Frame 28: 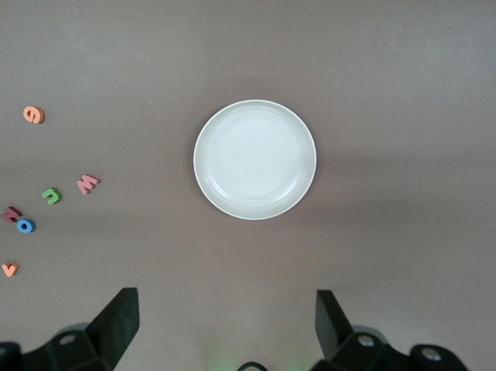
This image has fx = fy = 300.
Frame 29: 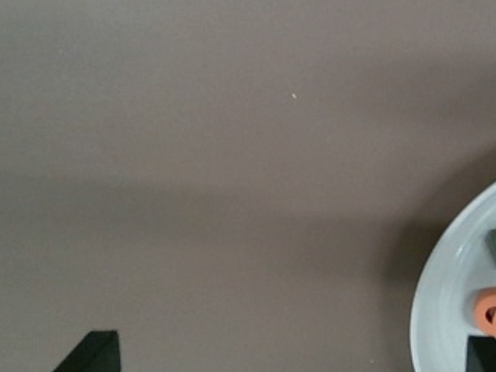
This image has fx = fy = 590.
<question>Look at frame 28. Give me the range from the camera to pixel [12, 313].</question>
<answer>Roughly 589 mm</answer>
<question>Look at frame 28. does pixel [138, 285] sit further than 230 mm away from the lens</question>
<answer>Yes</answer>
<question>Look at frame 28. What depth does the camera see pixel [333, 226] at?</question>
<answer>Roughly 544 mm</answer>
